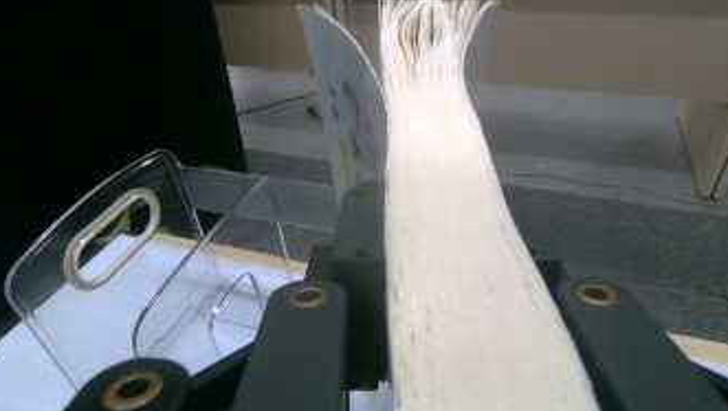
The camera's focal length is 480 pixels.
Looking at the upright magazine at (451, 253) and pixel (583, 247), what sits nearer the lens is the upright magazine at (451, 253).
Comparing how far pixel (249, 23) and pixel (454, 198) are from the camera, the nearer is pixel (454, 198).
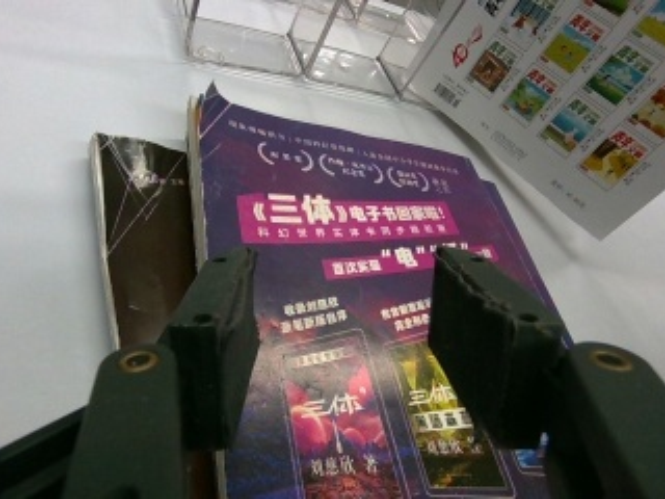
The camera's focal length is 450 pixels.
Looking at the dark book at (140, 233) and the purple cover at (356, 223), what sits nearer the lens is the dark book.
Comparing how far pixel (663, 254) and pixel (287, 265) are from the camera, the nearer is pixel (287, 265).
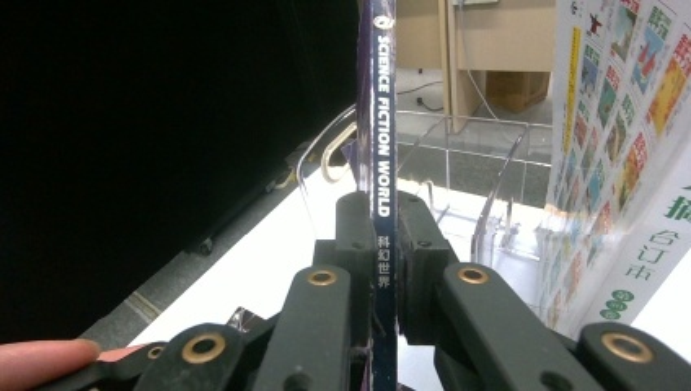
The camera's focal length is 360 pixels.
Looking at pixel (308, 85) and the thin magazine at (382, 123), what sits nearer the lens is the thin magazine at (382, 123).
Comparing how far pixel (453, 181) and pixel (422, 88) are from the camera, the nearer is pixel (453, 181).
